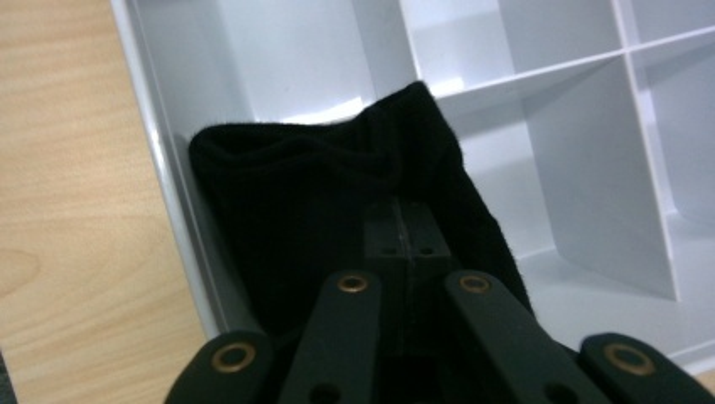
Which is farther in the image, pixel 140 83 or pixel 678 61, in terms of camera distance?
pixel 678 61

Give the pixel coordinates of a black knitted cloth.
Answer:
[338,219]

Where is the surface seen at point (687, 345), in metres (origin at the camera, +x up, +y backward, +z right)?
(-0.036, -0.090, 0.081)

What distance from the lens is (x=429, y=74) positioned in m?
0.154

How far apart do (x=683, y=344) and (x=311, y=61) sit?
148 millimetres

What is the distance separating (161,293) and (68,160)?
0.205 ft

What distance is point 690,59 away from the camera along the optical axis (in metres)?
0.144

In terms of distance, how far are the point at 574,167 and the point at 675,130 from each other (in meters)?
0.065

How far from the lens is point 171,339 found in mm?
147

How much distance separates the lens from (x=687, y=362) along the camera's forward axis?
7.7cm

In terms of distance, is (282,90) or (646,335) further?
(282,90)

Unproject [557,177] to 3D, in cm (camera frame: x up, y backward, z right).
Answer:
(1.0, -14.4, 7.9)

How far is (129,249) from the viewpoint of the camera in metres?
0.144

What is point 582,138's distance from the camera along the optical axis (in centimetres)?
12.6

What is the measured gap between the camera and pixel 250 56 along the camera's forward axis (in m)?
0.145

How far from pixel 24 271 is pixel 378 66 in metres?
0.158

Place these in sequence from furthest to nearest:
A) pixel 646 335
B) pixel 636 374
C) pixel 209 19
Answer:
pixel 209 19, pixel 646 335, pixel 636 374

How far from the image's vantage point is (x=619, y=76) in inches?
4.19
